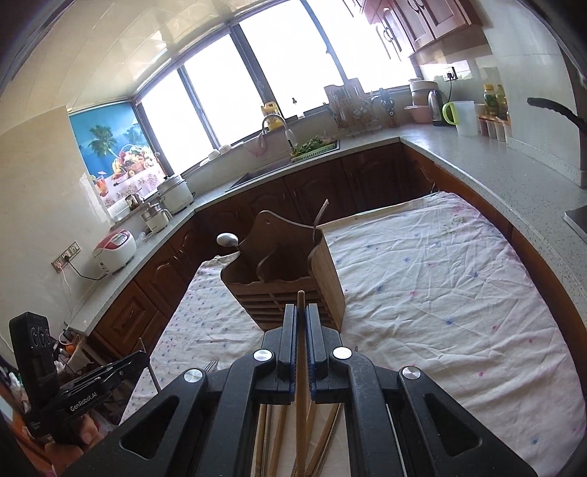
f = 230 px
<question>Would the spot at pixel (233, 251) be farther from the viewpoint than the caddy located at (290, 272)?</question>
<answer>Yes.</answer>
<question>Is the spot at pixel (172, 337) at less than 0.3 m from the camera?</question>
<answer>No.</answer>
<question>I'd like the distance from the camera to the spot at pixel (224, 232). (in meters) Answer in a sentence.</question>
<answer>It's 1.56 m away.</answer>
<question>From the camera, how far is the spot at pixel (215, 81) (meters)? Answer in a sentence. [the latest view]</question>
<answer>That's 1.55 m.</answer>
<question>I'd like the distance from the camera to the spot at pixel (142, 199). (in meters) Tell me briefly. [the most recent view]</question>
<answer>Roughly 1.61 m.</answer>
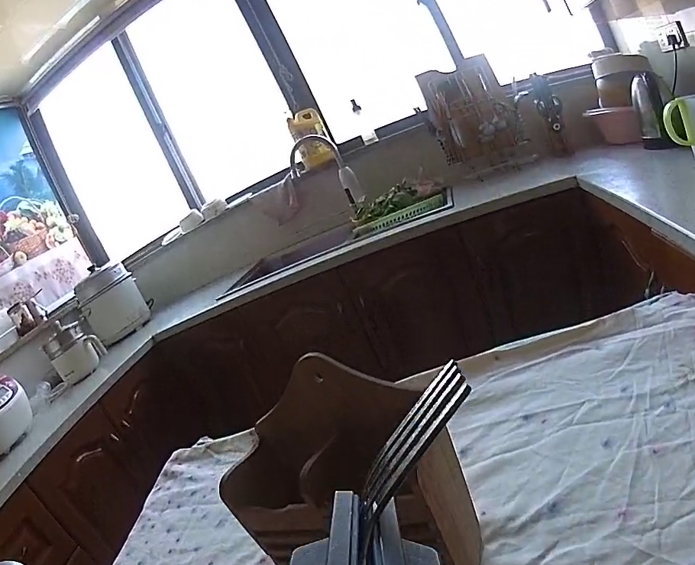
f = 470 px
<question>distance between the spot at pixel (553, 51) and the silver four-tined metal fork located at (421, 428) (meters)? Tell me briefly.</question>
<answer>Around 1.99 m, point to point.</answer>
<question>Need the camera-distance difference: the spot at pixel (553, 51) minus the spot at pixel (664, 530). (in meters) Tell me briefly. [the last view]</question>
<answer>by 1.39 m</answer>
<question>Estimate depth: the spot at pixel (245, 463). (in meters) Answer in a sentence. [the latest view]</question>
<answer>The depth is 0.31 m.</answer>
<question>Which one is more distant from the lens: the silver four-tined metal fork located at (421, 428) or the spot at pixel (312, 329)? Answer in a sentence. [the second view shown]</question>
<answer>The spot at pixel (312, 329) is more distant.</answer>
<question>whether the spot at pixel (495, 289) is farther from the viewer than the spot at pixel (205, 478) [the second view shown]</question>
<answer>Yes.</answer>
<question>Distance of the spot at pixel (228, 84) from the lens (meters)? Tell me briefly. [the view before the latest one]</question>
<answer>Around 1.57 m.</answer>
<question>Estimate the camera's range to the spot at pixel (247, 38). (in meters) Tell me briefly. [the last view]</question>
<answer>About 1.88 m.</answer>
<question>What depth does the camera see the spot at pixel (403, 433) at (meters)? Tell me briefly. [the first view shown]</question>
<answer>Depth: 0.05 m.</answer>
